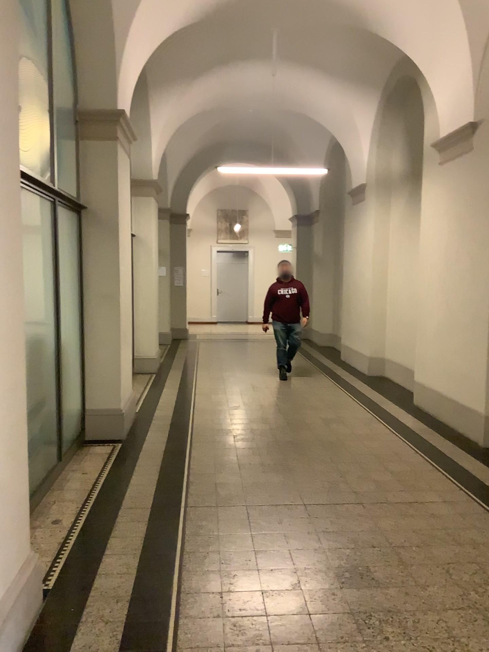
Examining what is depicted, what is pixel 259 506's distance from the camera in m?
3.63

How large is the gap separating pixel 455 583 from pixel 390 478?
4.49ft

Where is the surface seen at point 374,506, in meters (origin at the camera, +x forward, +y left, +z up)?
(3.63, -0.88, -1.26)

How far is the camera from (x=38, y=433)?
4.03 meters

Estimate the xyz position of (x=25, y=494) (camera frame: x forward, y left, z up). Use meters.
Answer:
(2.33, 0.94, -0.76)

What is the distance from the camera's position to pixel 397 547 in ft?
10.2

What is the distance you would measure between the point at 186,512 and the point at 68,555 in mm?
814

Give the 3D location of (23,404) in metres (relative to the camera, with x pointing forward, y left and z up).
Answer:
(2.31, 0.94, -0.37)

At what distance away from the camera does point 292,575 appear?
9.20ft

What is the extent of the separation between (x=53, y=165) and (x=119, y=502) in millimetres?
2589

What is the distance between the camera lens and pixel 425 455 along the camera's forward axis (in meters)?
4.62

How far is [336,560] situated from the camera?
2959 millimetres

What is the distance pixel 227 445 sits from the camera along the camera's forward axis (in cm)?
488

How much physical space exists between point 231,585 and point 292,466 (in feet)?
5.73

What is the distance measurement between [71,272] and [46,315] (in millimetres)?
436

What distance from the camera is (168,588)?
2680 millimetres

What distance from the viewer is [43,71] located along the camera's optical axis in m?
3.87
